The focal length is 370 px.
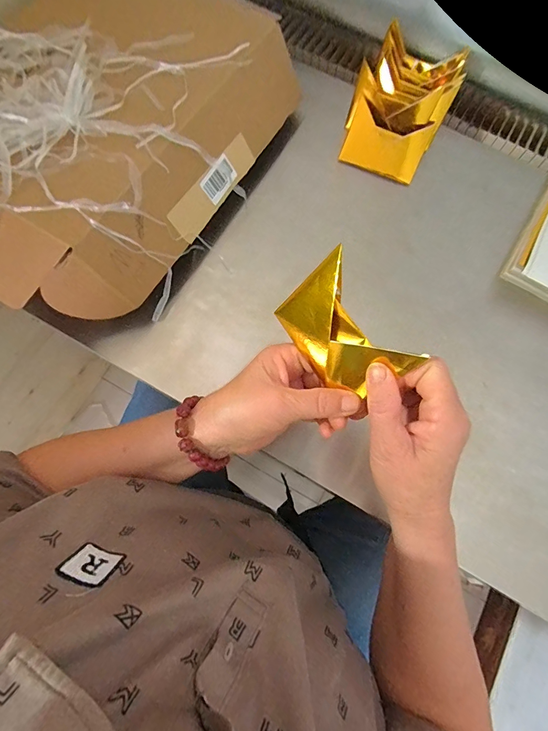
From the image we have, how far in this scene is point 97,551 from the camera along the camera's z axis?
23.0cm

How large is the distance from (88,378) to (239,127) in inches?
35.24

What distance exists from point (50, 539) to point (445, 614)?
275 mm

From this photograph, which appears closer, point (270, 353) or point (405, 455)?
point (405, 455)

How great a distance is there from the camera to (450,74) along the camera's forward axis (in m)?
0.444

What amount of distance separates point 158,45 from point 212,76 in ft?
0.237

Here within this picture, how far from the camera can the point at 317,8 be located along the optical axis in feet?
1.698

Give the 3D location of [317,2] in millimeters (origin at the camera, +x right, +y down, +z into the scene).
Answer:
(61, -507, 514)

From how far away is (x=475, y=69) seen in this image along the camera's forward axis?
461mm

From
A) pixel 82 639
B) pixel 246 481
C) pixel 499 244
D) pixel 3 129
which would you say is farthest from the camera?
pixel 246 481

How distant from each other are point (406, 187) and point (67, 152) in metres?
0.384

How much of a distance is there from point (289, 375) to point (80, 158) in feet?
0.961

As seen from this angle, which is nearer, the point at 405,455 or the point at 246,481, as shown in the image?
the point at 405,455

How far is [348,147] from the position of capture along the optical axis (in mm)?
470

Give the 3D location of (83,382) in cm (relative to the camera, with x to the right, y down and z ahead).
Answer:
(-55.3, 4.8, 106.8)

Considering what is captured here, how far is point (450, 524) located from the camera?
267 mm

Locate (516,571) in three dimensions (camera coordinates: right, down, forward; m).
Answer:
(0.230, 0.195, 0.349)

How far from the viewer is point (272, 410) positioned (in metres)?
0.265

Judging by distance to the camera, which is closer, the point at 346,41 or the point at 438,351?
the point at 438,351

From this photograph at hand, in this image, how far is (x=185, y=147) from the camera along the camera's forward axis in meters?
0.376

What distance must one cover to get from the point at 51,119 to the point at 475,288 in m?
0.479

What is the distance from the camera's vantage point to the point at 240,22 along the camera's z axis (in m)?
0.407

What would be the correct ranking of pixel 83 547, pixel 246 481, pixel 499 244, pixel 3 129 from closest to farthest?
pixel 83 547 → pixel 3 129 → pixel 499 244 → pixel 246 481
